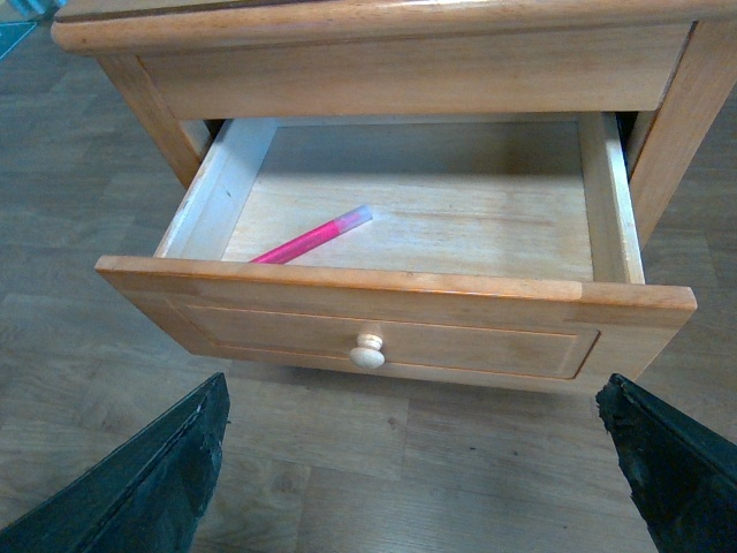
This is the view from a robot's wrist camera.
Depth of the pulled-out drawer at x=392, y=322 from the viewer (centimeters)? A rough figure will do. Maybe 30 cm.
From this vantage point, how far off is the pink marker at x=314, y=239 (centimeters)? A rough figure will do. Roughly 42 cm.
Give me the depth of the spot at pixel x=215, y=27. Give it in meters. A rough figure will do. Maybe 0.30 m.
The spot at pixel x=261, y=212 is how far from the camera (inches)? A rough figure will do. Close to 18 in.
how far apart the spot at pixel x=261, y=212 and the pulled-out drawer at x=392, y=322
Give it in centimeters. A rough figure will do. Best guess: 23 cm.
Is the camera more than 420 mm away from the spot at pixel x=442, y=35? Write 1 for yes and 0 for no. 0
